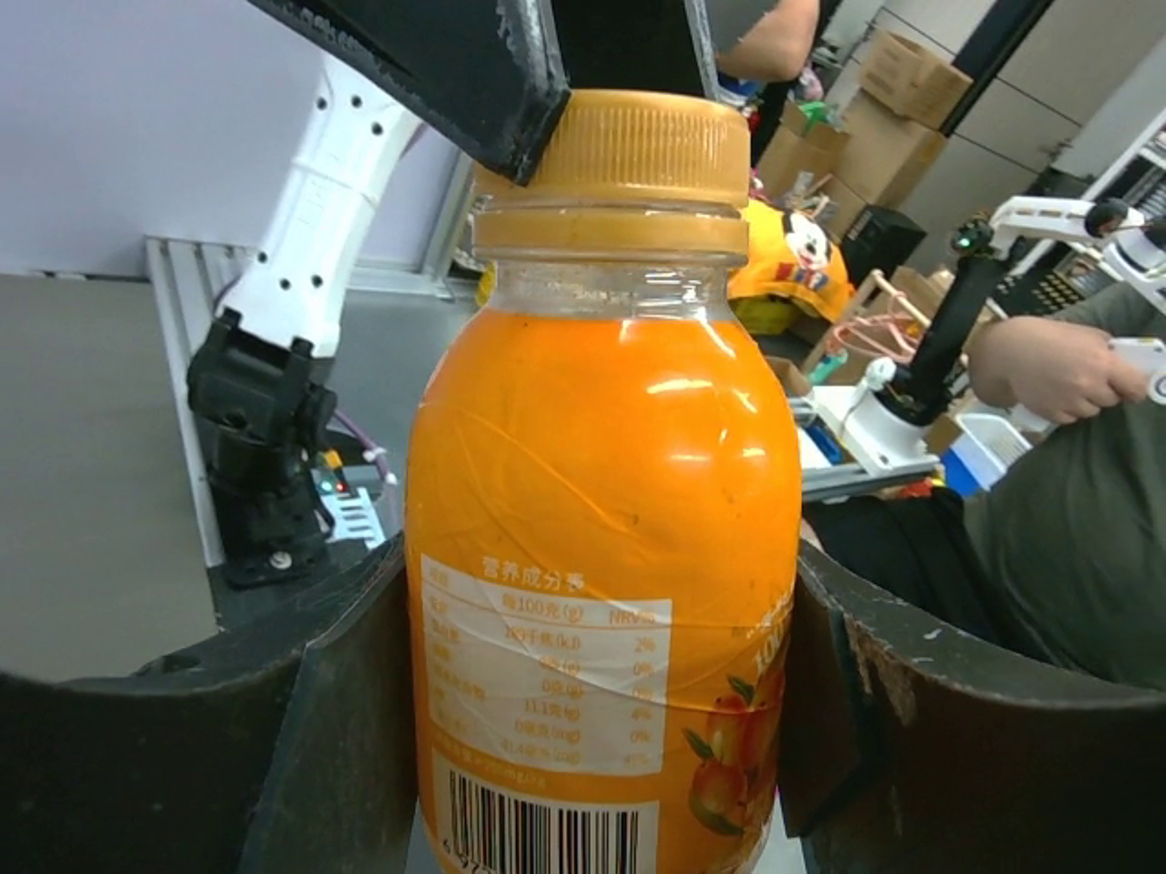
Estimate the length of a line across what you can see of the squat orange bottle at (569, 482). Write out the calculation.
Actual size ~ 5.4 cm
Endpoints: (409, 482), (798, 482)
Size in the image = 798 - 409 = 389 px
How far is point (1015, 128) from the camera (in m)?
3.251
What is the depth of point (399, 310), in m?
0.792
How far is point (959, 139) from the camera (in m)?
3.287
